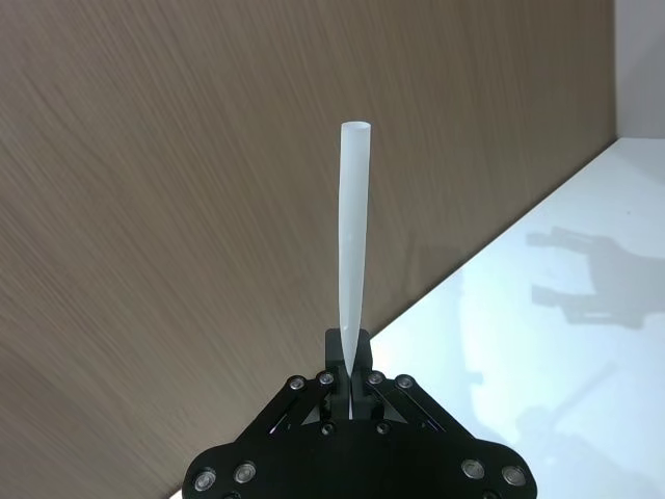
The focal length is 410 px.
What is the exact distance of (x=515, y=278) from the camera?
48.0cm

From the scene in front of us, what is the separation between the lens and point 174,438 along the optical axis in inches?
15.49

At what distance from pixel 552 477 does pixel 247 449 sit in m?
0.277

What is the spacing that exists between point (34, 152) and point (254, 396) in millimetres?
294

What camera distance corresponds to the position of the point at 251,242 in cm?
38.1

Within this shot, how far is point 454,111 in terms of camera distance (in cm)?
46.5

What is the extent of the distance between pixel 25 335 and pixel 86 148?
148 mm

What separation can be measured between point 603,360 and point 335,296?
258 millimetres

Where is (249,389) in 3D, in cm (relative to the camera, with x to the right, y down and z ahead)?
(-8.5, 14.3, 42.4)

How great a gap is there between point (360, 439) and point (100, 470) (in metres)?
0.347

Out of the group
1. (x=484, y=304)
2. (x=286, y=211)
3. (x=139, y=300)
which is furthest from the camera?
(x=484, y=304)

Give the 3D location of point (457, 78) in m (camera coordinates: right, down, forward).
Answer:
(0.141, -0.193, 0.454)

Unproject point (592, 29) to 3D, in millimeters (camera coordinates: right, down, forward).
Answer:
(351, -298, 543)

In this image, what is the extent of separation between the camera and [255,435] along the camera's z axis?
0.437 feet

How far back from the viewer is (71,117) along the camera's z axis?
28.3 cm

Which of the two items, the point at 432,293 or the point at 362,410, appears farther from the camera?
the point at 432,293

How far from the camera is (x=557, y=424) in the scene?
0.328 m

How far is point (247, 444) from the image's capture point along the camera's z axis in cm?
12.8

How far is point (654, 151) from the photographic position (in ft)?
1.937

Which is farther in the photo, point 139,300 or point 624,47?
point 624,47

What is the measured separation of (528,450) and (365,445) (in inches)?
10.18

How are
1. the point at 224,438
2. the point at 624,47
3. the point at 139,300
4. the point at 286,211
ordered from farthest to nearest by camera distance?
1. the point at 624,47
2. the point at 224,438
3. the point at 286,211
4. the point at 139,300
